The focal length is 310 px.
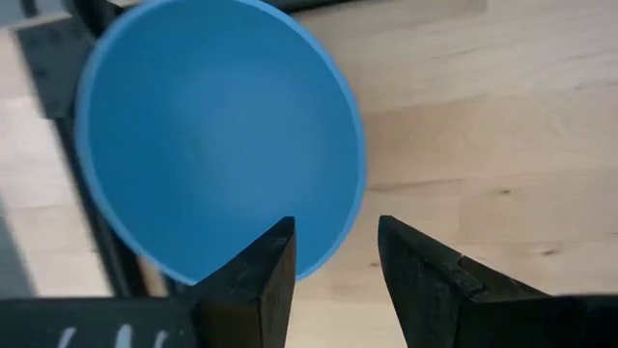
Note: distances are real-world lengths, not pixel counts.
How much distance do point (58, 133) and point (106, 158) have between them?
0.08 metres

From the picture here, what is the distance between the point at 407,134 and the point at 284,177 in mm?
84

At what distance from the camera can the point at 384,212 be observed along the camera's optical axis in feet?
0.69

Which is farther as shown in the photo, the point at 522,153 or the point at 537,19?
the point at 522,153

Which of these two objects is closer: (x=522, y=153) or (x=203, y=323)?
(x=203, y=323)

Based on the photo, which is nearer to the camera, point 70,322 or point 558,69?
point 70,322

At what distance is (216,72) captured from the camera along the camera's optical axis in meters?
0.19

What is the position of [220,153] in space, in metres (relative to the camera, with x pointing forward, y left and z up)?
(0.211, 0.061, 0.016)

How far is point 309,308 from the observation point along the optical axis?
24.5cm

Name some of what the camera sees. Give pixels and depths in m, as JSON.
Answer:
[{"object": "blue bowl", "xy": [217, 136], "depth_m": 0.207}]

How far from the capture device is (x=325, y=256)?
15.6 centimetres

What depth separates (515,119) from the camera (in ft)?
0.59

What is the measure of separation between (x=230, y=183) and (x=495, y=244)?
7.12 inches

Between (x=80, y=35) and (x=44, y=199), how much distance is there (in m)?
0.14

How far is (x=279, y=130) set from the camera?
0.20 meters

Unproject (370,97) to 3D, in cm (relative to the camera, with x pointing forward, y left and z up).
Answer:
(19.0, -3.6, 4.9)

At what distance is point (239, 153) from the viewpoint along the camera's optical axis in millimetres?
210

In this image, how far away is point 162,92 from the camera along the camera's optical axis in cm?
18.1
